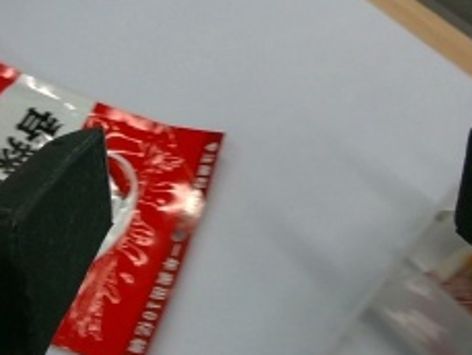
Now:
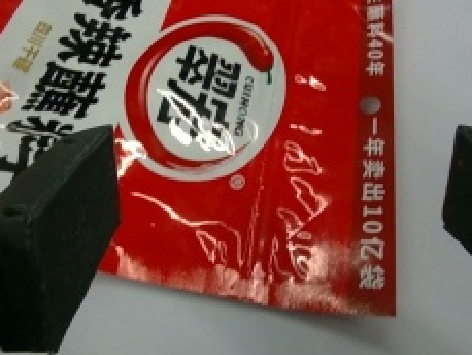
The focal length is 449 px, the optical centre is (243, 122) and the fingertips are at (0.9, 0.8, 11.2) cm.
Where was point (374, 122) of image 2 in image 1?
[176, 247]
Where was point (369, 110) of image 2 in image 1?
[176, 238]
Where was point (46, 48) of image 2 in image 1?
out of view
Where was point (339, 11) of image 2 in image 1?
[183, 162]
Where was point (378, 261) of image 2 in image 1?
[145, 337]
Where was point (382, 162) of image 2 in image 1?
[172, 274]
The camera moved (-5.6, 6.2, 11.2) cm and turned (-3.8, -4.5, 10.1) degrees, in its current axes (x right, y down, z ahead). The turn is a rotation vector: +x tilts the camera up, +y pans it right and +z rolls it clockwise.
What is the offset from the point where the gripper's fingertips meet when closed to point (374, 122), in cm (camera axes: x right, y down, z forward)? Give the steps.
In image 1: (176, 247)
Lens distortion: small
Corrected for the turn = (176, 247) rotated by (3.8, 4.5, -10.1) degrees = (232, 221)
Shift in x = 232 − 374 = -142 px
Pixels from centre = 232 − 243 = -11 px
Depth = (focal length × move right − pixels from centre × move ahead) ÷ shift = (449 × (-5.6) − (-11) × 11.2) ÷ (-142) = (-2514.4 − (-123.2)) ÷ (-142) = -2391.2 ÷ (-142) = 16.8 cm
Right of the camera = (x − centre x) × depth ÷ focal length = (374 − 243) × 16.8 ÷ 449 = 4.9 cm
Down from the camera = (y − centre y) × depth ÷ focal length = (122 − 122) × 16.8 ÷ 449 = 0.0 cm
From the fingertips = (right, down, depth) − fingertips = (4.9, 0.0, 16.8) − (0.9, 0.8, 11.2) = (4.0, -0.8, 5.6) cm
Between the fingers? no
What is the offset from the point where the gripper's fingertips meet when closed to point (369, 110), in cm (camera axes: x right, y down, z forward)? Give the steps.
In image 1: (176, 238)
Lens distortion: small
Corrected for the turn = (176, 238) rotated by (3.8, 4.5, -10.1) degrees = (231, 213)
Shift in x = 231 − 369 = -138 px
Pixels from centre = 231 − 243 = -12 px
Depth = (focal length × move right − pixels from centre × move ahead) ÷ shift = (449 × (-5.6) − (-12) × 11.2) ÷ (-138) = (-2514.4 − (-134.4)) ÷ (-138) = -2380 ÷ (-138) = 17.2 cm
Right of the camera = (x − centre x) × depth ÷ focal length = (369 − 243) × 17.2 ÷ 449 = 4.8 cm
Down from the camera = (y − centre y) × depth ÷ focal length = (110 − 122) × 17.2 ÷ 449 = -0.5 cm
From the fingertips = (right, down, depth) − fingertips = (4.8, -0.5, 17.2) − (0.9, 0.8, 11.2) = (3.9, -1.3, 6.0) cm
Between the fingers? no
